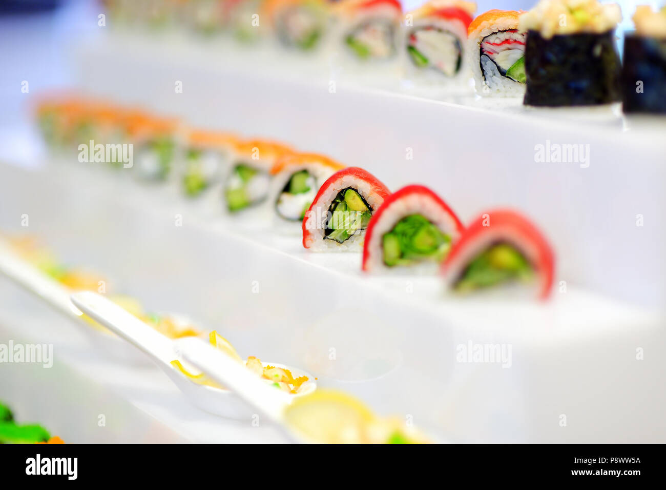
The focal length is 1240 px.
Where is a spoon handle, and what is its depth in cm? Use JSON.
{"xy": [235, 378], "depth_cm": 55.3}
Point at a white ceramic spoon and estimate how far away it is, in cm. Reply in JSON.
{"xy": [173, 351], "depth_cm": 61.1}
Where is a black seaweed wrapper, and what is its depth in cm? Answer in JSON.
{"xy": [571, 69], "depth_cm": 57.8}
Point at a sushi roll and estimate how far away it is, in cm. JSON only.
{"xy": [500, 256], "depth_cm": 50.6}
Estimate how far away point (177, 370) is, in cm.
59.5
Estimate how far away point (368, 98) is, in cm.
70.5
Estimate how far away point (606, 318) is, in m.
0.526
